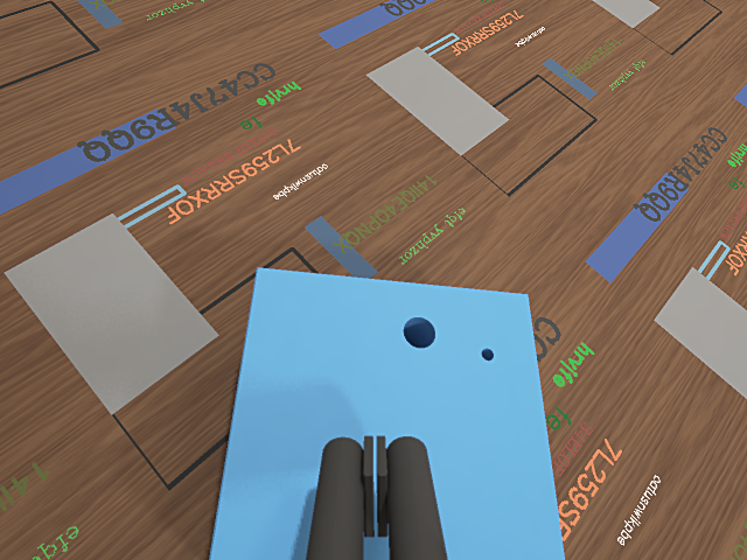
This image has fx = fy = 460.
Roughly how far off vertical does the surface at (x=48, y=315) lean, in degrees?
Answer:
Approx. 90°
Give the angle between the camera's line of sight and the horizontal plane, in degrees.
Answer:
Approx. 62°
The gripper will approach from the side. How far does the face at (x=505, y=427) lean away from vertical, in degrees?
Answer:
Approx. 90°
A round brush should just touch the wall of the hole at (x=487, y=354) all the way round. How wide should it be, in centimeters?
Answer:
Approx. 0.4 cm
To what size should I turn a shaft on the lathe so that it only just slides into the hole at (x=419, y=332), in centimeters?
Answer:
Approx. 1.2 cm
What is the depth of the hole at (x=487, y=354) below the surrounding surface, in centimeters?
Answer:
Approx. 0.5 cm
